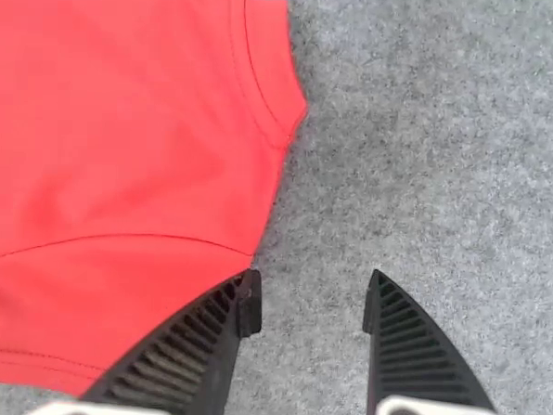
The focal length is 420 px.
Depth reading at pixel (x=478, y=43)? approximately 228 mm
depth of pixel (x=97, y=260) approximately 204 mm
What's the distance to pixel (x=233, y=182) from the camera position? approximately 211 mm
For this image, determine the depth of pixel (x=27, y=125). approximately 196 mm
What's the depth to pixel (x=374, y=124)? approximately 222 mm
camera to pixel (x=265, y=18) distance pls approximately 197 mm
